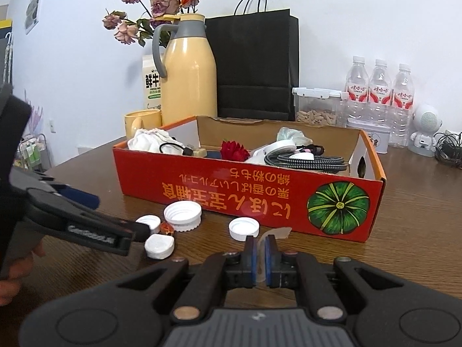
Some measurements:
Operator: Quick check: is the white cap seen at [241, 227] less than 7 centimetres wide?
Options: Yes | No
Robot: Yes
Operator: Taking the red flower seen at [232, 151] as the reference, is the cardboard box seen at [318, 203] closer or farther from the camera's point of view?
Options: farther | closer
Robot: closer
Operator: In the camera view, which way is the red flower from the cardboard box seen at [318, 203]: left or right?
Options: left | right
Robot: left
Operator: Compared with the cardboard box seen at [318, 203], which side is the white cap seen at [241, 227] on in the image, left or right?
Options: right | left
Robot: left
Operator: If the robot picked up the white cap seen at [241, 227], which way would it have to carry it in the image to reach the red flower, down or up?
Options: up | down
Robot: up
